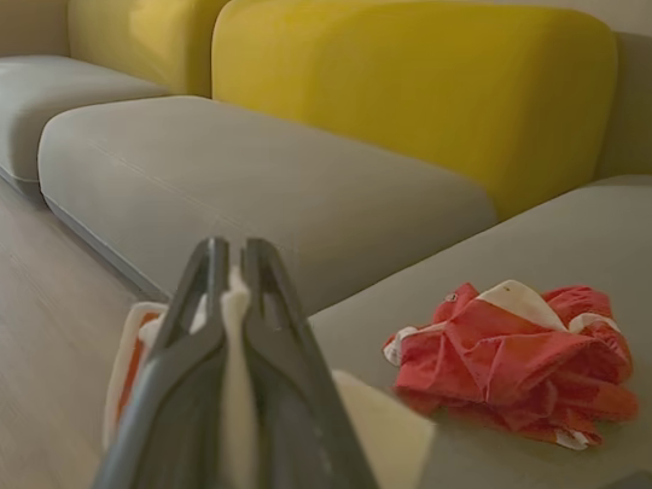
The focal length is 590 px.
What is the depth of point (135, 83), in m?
1.927
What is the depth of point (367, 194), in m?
1.034
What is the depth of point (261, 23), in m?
1.689
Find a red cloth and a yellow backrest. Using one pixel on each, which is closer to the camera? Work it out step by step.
Red cloth: at (514, 373), depth ≈ 46.1 cm
Yellow backrest: at (466, 83), depth ≈ 119.2 cm
Comparison: 46.1 < 119.2
Closer: red cloth
